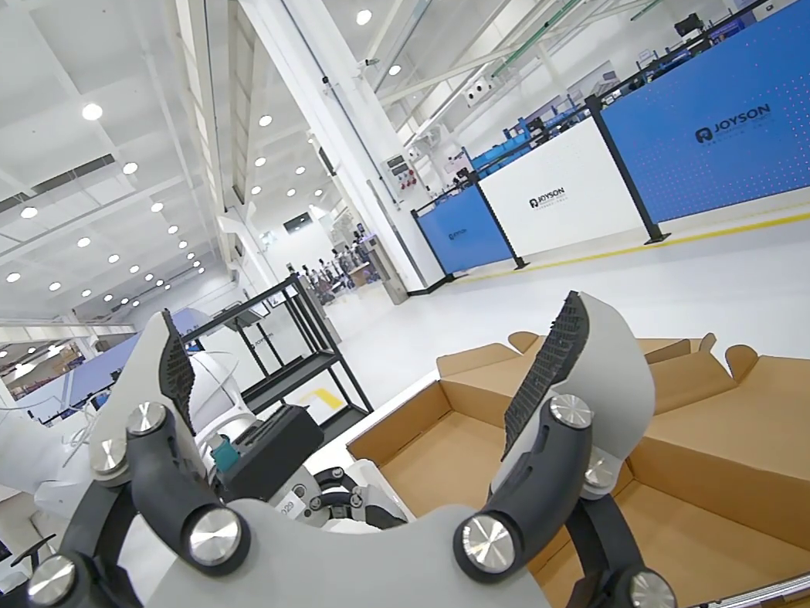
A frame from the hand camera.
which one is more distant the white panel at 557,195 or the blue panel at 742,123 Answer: white panel
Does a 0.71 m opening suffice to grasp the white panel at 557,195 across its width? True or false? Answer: False
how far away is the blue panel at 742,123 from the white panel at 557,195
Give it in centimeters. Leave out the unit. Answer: 116.1
